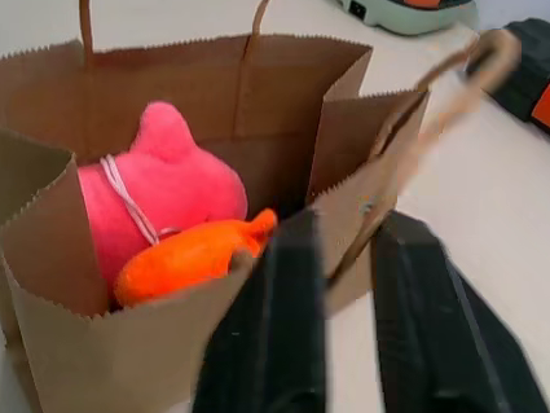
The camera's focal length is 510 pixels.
> the camera and the spot at pixel (245,100) more than 24 inches apart?
[a] No
[b] Yes
a
> How far off is the spot at pixel (254,136) from whoever took this picture?
[a] 8.2 inches
[b] 12.4 inches
b
> As seen in the photo, which lies farther from the camera: the spot at pixel (438,266) or the spot at pixel (528,105)?
[a] the spot at pixel (528,105)
[b] the spot at pixel (438,266)
a
> the depth at the spot at pixel (207,223)?
[a] 10.4 inches
[b] 40.4 inches
[c] 20.5 inches
[d] 5.2 inches
a
> Camera distance of the spot at pixel (65,132)?
[a] 16.1 inches
[b] 10.1 inches
b
> i need the depth for the spot at pixel (506,123)
[a] 10.5 inches
[b] 21.7 inches
b
> How far is the spot at pixel (245,100) to the spot at pixel (207,223)?
[a] 3.1 inches
[b] 1.5 inches
[c] 6.4 inches
a
